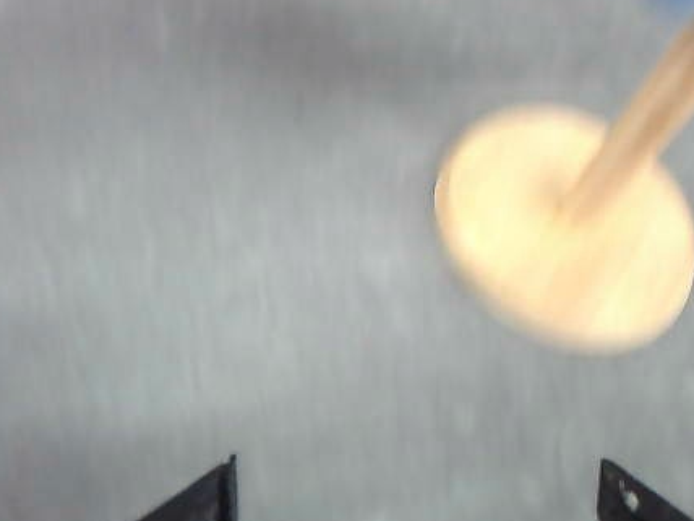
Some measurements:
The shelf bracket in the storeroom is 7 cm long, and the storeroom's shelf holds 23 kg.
Input: Which of the peg stand seen at (568, 221) or the spot at pixel (381, 453) is the shorter distance from the camera? Reply in plain English.
Output: Weighing the peg stand seen at (568, 221) against the spot at pixel (381, 453) for camera distance, the nearer is the spot at pixel (381, 453).
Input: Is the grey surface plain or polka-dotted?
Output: Plain
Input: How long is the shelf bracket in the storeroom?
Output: The shelf bracket is 7 cm long.
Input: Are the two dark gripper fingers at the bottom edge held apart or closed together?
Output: The gripper fingers are held apart.
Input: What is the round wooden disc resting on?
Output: The round wooden disc is resting on a grey surface.
Input: how far is the peg stand seen at (568, 221) from the spot at pixel (362, 336) in real life
Reply in plain English.
Output: The distance from the spot at pixel (362, 336) to the peg stand seen at (568, 221) is 13.4 centimeters.
